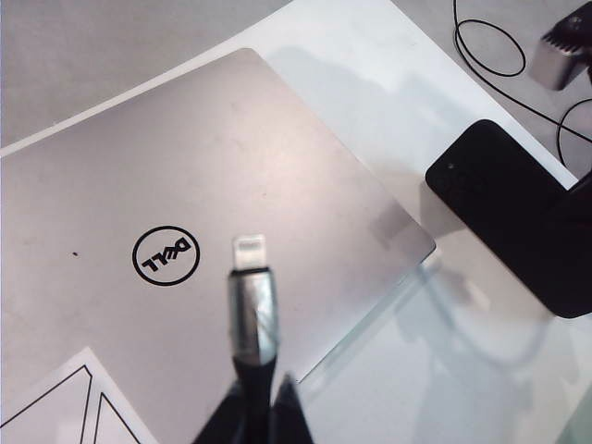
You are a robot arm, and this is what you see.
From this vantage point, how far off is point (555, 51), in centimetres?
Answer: 23.8
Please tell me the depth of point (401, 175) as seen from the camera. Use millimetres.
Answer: 365
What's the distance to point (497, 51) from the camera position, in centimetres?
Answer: 156.2
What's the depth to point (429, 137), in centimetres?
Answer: 39.1
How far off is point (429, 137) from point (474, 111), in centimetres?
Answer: 6.8
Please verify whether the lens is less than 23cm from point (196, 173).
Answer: no
